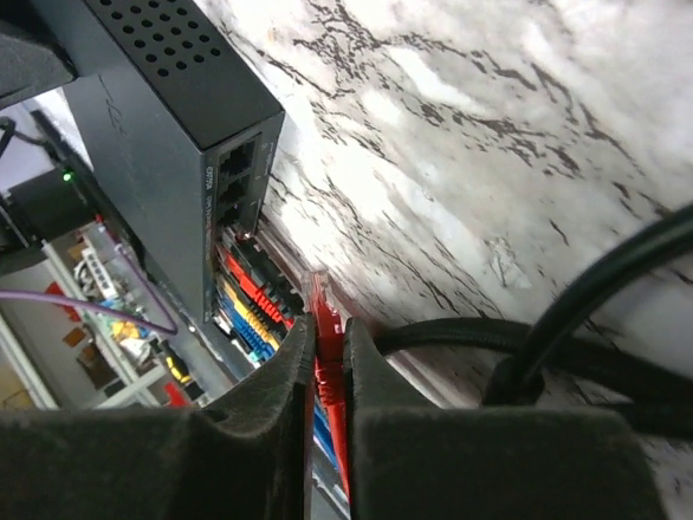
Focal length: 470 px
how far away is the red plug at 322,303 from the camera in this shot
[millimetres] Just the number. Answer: 150
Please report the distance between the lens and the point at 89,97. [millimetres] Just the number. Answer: 165
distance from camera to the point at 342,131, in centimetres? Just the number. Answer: 10.6
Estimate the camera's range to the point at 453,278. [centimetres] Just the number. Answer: 10.4
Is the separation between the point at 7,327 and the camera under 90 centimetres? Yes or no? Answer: No
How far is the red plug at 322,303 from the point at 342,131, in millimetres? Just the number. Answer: 62
